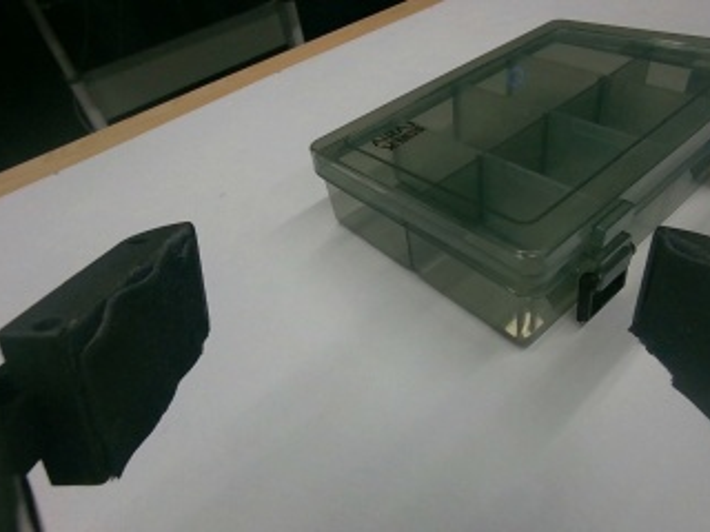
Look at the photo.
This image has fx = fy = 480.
**Camera distance of the surface at 655,58 (centimetres)? Round it.**
26 cm

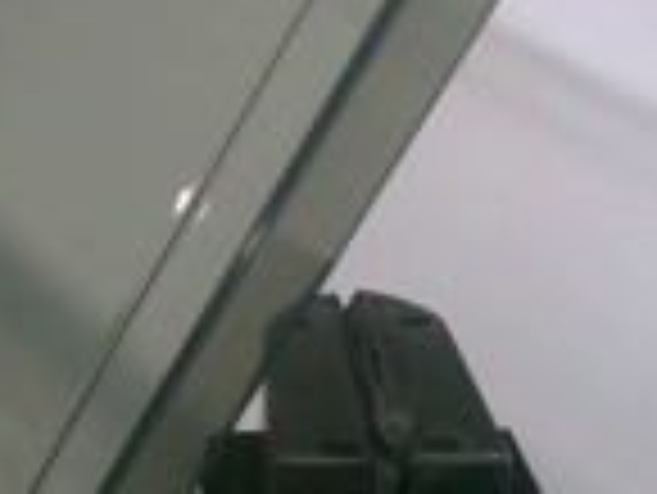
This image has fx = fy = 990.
**Camera distance of the surface at 627,301 (centimetres)? Round it.**
17 cm

